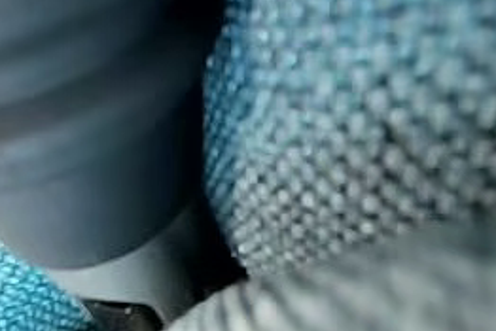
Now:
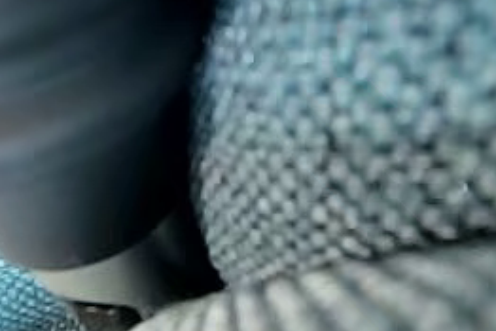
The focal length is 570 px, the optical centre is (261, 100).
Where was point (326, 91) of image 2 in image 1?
moved
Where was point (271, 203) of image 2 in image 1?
moved
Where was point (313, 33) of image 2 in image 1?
moved
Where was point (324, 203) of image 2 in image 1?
moved
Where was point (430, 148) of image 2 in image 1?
moved
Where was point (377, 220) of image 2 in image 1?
moved
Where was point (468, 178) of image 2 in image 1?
moved
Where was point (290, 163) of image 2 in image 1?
moved
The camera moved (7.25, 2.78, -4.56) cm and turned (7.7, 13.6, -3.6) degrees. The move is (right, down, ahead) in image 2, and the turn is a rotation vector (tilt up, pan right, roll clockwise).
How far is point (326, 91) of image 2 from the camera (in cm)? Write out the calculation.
In image 1: it moved, so can't triangulate
Estimated depth ≈ 5.9 cm
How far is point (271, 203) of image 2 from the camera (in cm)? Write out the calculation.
In image 1: it moved, so can't triangulate
Estimated depth ≈ 6.8 cm
